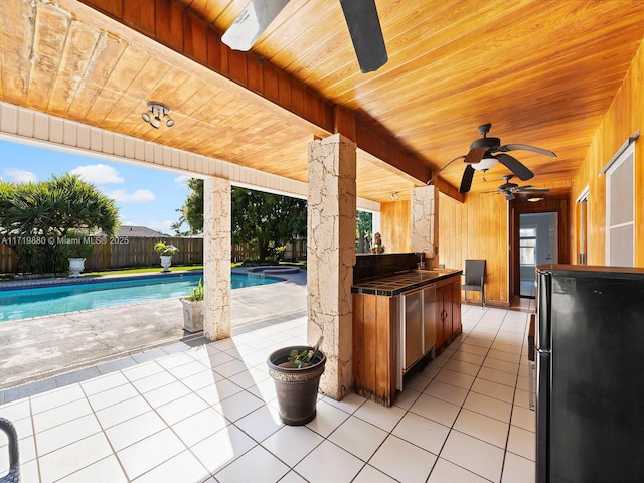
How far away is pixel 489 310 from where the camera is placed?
5715 mm

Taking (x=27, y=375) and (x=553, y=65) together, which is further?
(x=27, y=375)

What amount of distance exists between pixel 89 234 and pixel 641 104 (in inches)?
555

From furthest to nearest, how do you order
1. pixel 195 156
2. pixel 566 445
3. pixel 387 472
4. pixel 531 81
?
1. pixel 195 156
2. pixel 531 81
3. pixel 387 472
4. pixel 566 445

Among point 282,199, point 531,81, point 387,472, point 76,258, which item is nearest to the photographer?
point 387,472

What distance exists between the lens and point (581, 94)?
7.36 feet

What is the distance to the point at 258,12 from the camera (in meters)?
1.02

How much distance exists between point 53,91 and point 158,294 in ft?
24.2

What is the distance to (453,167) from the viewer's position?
170 inches

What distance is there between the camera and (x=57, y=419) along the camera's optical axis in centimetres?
215

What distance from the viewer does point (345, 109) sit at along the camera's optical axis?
98.9 inches

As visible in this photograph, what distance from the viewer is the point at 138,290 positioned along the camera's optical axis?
8.55 meters

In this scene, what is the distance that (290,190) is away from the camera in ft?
16.7

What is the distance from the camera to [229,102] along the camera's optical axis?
2.29 meters

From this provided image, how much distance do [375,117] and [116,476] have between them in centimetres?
338

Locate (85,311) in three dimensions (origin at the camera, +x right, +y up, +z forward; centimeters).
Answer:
(-450, -133, 512)

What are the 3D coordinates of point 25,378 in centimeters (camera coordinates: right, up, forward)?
(-299, -139, 272)

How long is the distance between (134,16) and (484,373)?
158 inches

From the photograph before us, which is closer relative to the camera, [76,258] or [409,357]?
[409,357]

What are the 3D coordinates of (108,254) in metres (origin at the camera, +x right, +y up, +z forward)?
(-8.87, -0.52, 11.17)

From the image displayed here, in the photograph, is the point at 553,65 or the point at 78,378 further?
the point at 78,378

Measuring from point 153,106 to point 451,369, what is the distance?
3965mm

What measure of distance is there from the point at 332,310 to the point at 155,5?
232 cm
